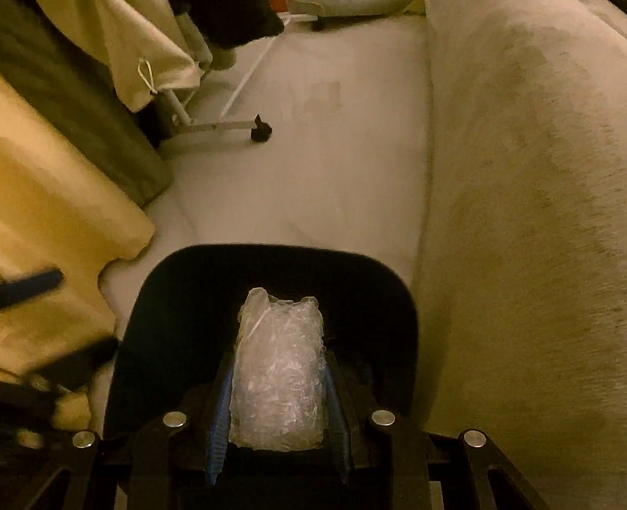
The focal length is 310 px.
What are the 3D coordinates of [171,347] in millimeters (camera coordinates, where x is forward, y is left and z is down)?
(239, 121, 79)

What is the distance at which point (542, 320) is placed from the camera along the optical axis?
0.094 m

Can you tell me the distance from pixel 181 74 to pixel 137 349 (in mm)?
362

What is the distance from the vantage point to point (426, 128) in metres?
0.618

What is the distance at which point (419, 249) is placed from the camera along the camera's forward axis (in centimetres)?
50.0

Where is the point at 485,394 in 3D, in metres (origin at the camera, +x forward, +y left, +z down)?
(0.113, -0.079, 0.059)

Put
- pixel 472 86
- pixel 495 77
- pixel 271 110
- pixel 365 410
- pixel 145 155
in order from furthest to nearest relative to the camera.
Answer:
pixel 271 110 > pixel 145 155 > pixel 472 86 > pixel 495 77 > pixel 365 410

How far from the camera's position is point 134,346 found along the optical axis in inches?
8.20

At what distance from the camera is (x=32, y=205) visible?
345mm

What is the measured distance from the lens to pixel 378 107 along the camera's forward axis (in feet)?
2.217

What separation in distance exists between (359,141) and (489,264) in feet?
1.763

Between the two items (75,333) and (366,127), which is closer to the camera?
(75,333)

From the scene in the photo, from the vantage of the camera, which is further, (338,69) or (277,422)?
(338,69)

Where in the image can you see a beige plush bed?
(557, 191)

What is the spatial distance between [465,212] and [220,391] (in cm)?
22.0

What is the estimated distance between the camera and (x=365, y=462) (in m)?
0.063

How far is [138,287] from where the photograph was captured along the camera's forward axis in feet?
1.858

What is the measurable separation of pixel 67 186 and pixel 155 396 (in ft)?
1.300
